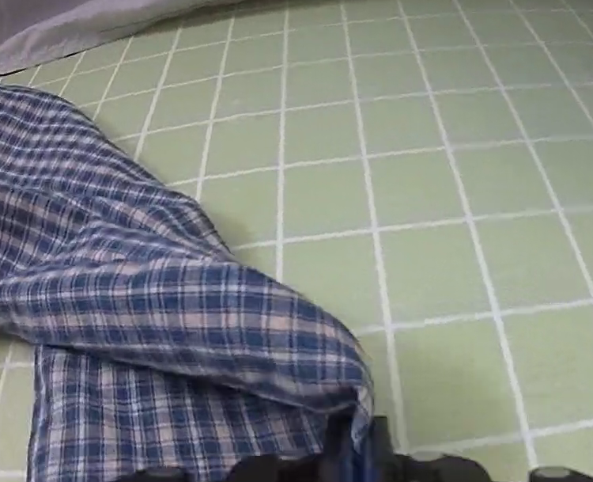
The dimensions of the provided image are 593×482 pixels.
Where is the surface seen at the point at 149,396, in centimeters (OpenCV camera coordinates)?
(-4.7, 4.8, 17.8)

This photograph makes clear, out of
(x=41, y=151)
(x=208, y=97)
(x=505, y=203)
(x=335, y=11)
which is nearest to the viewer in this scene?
(x=505, y=203)

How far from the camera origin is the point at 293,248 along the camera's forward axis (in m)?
0.230

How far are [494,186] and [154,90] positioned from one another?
8.14 inches

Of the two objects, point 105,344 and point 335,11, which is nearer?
point 105,344

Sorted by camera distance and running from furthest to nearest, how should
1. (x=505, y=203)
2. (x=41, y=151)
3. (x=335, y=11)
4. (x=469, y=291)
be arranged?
(x=335, y=11) → (x=41, y=151) → (x=505, y=203) → (x=469, y=291)

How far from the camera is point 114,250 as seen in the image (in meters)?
0.203

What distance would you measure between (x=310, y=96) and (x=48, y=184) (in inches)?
5.47

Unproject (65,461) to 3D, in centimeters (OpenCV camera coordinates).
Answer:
(-7.1, 6.4, 15.9)

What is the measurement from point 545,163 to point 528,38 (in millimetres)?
120

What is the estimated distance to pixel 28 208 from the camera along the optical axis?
23.1 cm

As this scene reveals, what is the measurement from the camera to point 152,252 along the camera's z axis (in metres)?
0.195

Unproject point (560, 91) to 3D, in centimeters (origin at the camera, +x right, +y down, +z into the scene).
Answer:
(13.5, -8.0, 27.9)

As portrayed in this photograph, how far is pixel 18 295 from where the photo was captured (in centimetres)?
20.4

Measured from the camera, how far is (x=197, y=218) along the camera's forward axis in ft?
0.756

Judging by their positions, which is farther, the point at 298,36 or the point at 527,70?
the point at 298,36

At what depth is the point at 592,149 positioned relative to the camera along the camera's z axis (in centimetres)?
24.4

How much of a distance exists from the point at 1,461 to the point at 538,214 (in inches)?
8.93

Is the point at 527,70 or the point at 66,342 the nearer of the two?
the point at 66,342

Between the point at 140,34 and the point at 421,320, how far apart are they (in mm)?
312

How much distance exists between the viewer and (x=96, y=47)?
1.323 ft

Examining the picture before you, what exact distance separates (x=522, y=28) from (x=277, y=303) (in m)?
0.264

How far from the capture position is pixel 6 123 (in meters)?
0.307
